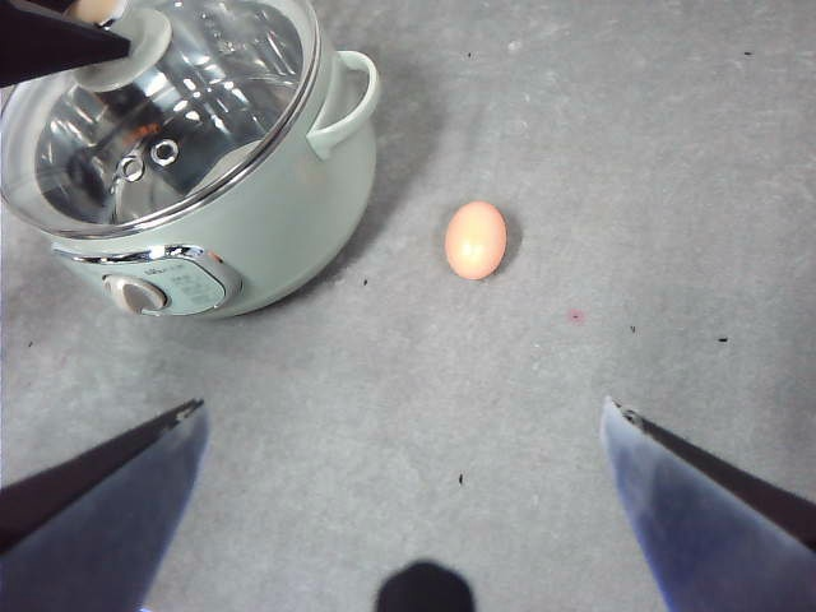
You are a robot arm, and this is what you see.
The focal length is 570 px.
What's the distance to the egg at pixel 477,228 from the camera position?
about 394 mm
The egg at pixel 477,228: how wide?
about 42 mm
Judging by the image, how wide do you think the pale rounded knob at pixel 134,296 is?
about 32 mm
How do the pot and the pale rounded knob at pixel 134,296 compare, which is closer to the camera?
the pale rounded knob
